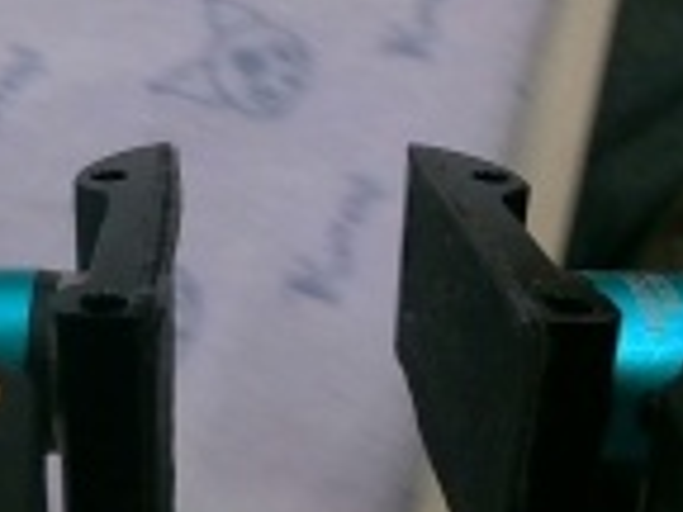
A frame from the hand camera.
Let me know the depth of the spot at (x=277, y=26). Tell me briefly.
The scene depth at the spot at (x=277, y=26) is 21.3 cm.

Depth check: which is nearer the camera, the spot at (x=623, y=381) or the spot at (x=448, y=120)? Use a full sentence.
Looking at the spot at (x=623, y=381) and the spot at (x=448, y=120), what sits nearer the lens is the spot at (x=623, y=381).

What's nearer the camera in this picture, the spot at (x=35, y=424) or the spot at (x=163, y=158)? Use a full sentence.
Comparing the spot at (x=35, y=424) with the spot at (x=163, y=158), the nearer to the camera is the spot at (x=35, y=424).

What distance separates the spot at (x=396, y=201) from the camera? Use a full sentence.
The spot at (x=396, y=201) has a depth from the camera of 19.4 cm.

distance from the spot at (x=163, y=158) to the spot at (x=396, y=201)? Use a full sentence.
Going straight from the spot at (x=163, y=158) to the spot at (x=396, y=201) covers 9.0 cm.

How far into the scene is the spot at (x=462, y=130), counting from the camera? Use a full sentence.
Measured from the camera, the spot at (x=462, y=130) is 20.8 cm away.

Can you measure the spot at (x=462, y=130) to the spot at (x=35, y=424)? Use a full sentence.
The actual distance between the spot at (x=462, y=130) and the spot at (x=35, y=424) is close to 15.2 cm.

